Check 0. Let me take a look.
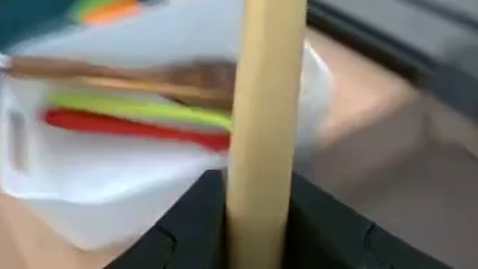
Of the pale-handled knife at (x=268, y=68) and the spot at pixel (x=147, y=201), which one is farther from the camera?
spot at pixel (x=147, y=201)

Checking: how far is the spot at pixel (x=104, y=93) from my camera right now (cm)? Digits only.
31.7

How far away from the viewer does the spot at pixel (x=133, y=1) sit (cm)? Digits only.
44.2

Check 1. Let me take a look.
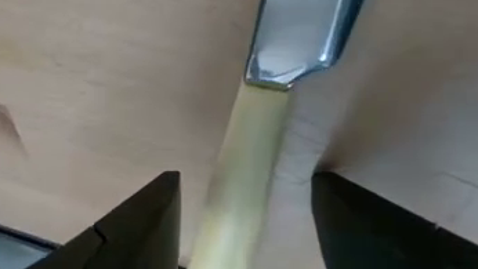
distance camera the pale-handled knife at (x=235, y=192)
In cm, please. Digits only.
9.9

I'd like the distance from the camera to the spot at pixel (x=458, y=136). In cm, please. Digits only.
8.2

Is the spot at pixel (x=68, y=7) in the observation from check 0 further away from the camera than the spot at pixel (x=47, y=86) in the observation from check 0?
yes

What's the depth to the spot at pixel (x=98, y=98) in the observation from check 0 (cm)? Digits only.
31.7

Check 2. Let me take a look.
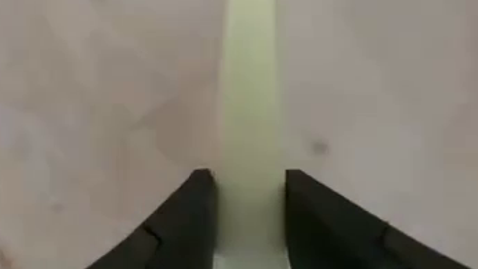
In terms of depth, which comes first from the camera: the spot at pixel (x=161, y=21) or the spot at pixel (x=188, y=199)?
spot at pixel (x=188, y=199)

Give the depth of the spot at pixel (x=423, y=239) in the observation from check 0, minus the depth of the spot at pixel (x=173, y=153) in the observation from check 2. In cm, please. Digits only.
10.9

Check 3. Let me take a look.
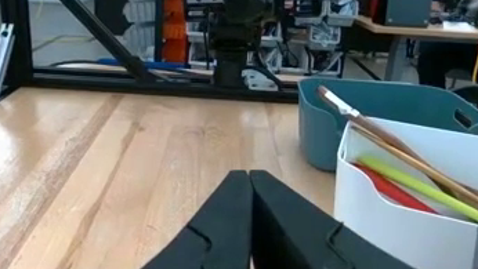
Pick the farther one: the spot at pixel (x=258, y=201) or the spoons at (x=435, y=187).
spoons at (x=435, y=187)

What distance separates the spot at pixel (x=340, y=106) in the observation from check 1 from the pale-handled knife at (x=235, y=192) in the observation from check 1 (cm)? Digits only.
3.0

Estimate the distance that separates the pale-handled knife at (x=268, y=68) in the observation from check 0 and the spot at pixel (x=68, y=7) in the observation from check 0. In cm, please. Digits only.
43.4

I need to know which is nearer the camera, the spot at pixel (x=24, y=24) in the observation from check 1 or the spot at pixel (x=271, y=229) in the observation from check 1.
spot at pixel (x=24, y=24) in the observation from check 1

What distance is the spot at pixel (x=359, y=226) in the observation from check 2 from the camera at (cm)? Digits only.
7.6

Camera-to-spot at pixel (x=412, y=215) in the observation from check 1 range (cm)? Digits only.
8.2

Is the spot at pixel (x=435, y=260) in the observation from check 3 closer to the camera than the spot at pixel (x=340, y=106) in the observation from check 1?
no

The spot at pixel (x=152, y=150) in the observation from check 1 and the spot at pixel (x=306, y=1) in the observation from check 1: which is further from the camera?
spot at pixel (x=152, y=150) in the observation from check 1

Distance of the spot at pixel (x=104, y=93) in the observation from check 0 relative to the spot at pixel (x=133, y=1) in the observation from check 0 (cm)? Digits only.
16.4

